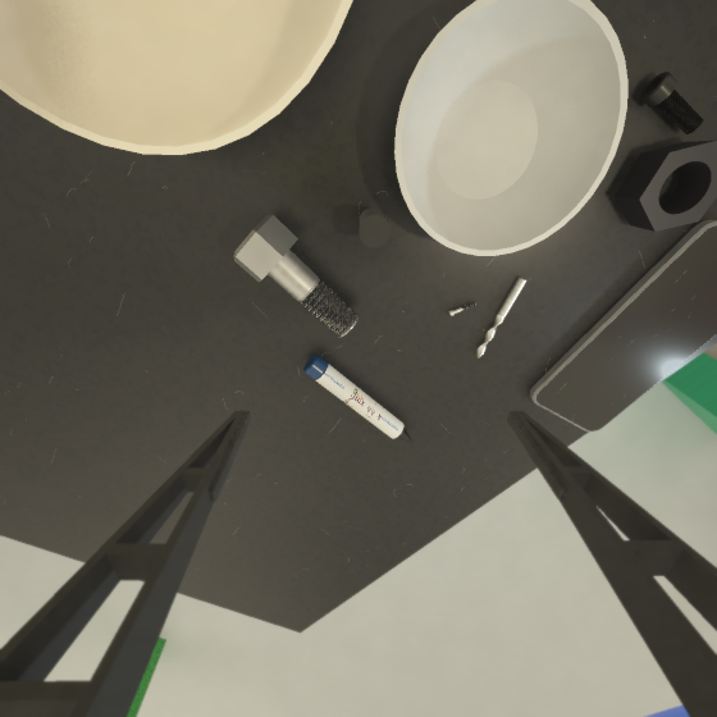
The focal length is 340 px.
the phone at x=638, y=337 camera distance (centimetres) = 23.6
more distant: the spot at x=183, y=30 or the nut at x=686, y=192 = nut at x=686, y=192
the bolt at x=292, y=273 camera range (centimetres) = 19.6
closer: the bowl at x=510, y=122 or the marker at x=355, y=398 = bowl
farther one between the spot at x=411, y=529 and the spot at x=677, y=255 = spot at x=411, y=529
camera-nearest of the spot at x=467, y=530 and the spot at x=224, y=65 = spot at x=224, y=65
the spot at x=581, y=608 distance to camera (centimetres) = 205.4
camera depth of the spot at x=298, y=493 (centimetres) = 32.6
